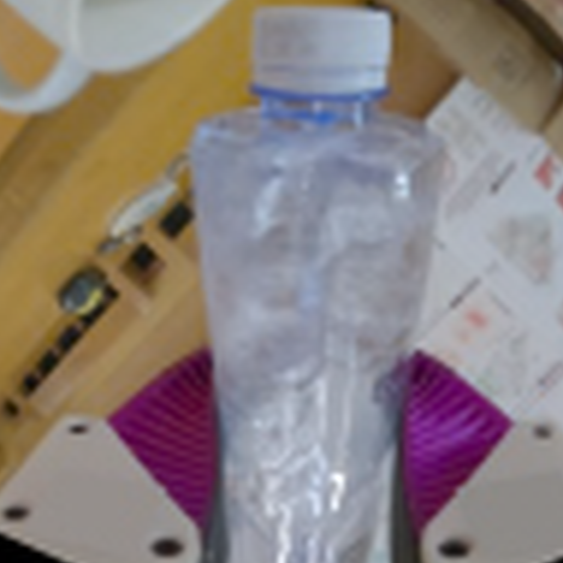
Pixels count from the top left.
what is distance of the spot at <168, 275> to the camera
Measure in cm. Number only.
81.9
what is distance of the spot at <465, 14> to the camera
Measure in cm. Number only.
57.6
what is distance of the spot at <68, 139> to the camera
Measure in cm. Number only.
30.7
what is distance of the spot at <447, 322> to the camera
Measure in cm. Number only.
82.1
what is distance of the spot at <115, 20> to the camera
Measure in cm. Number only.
13.2
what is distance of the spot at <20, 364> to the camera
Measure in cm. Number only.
72.4
